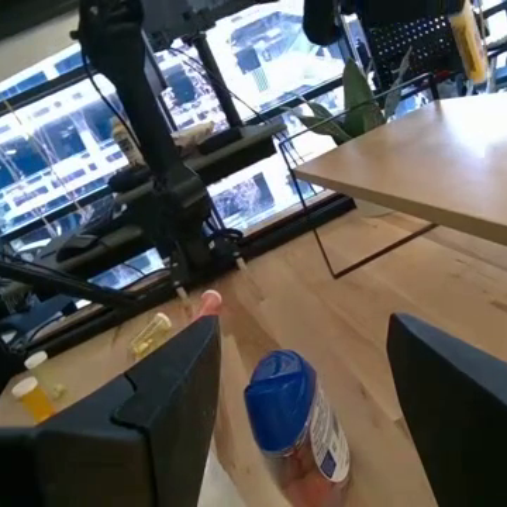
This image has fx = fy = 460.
**Question:** Report the bottle @ (297, 434)'s offset above or below the gripper's aim line in the end effector's frame. Measure in meters. Answer in a sentence.
**Answer:** It's 0.129 meters down.

**Question:** Distance the end effector must still advance to draw even with the bottle @ (297, 434)? Measure in meters. Tell me briefly.
**Answer:** About 0.108 meters.

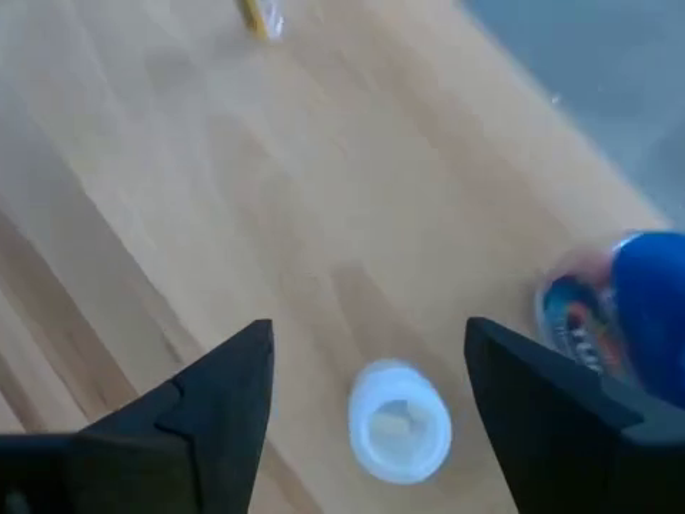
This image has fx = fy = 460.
**Question:** Report the white cap @ (388, 430)'s offset above or below the gripper's aim line in the end effector's frame. Measure in meters. Answer in a sentence.
**Answer:** It's 0.084 meters down.

**Question:** Distance the end effector must still advance to draw even with the white cap @ (388, 430)? Measure in meters. Tell me briefly.
**Answer:** About 0.064 meters.

